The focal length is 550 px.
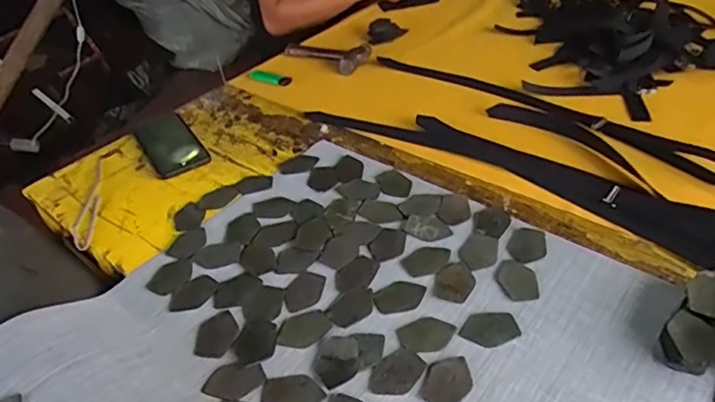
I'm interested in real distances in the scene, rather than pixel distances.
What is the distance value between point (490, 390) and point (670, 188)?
0.358 m

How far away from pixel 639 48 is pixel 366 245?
2.023 feet

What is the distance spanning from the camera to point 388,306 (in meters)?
0.568

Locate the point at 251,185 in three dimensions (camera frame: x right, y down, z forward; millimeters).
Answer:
(-144, -21, 743)

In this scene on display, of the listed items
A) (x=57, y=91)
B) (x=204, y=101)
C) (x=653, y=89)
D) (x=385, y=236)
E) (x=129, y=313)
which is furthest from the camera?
(x=57, y=91)

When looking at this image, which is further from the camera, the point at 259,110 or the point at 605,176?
the point at 259,110

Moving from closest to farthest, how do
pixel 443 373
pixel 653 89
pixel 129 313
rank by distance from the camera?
pixel 443 373
pixel 129 313
pixel 653 89

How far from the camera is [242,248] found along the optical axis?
0.646 meters

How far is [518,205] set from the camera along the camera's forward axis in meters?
0.674

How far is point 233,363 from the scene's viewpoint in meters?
0.522

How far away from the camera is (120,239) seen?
681 millimetres

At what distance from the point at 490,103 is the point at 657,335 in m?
0.436

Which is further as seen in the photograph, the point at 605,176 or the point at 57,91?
the point at 57,91

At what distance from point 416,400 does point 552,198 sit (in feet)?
1.089

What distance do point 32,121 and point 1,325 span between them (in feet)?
7.269

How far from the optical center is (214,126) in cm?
88.0

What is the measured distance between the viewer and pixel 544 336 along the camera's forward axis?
1.733 ft

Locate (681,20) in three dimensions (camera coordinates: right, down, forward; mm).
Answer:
(578, -322, 979)

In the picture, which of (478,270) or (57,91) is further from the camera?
(57,91)

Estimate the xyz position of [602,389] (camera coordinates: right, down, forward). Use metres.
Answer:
(0.216, 0.166, 0.484)

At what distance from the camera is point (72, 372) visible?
0.488 meters

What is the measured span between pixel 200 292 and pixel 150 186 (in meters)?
0.235

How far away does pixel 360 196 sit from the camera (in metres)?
0.705
